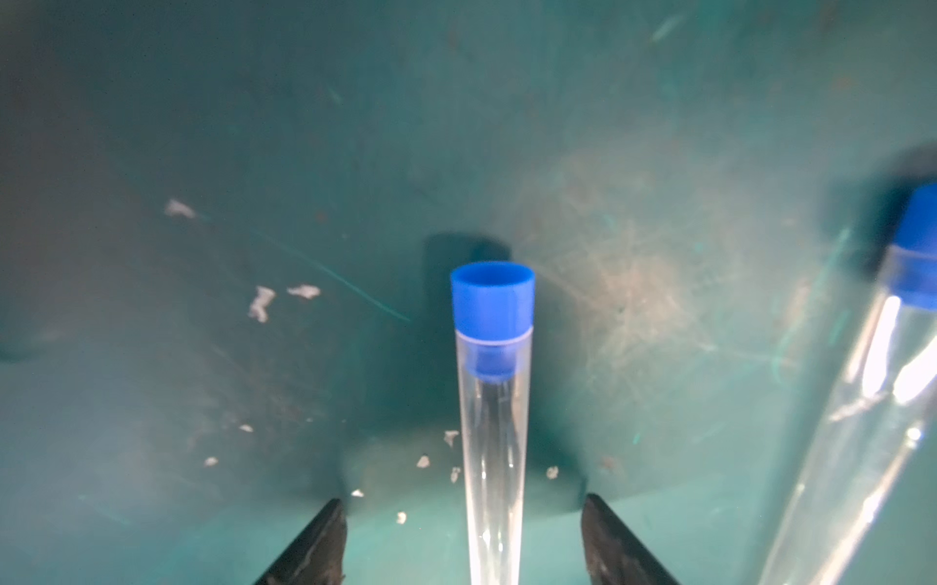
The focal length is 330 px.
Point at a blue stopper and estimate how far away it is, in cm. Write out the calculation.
Pixel: (492, 287)
Endpoints: (453, 302), (533, 302)
Size in pixels = 533 - 453 = 80 px
True size ≈ 1.5 cm
Depth = focal length * true size / size in pixels = 330 * 1.5 / 80 = 6.2 cm
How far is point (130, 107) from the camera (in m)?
0.057
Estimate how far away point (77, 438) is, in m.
0.090
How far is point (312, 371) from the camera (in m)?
0.081
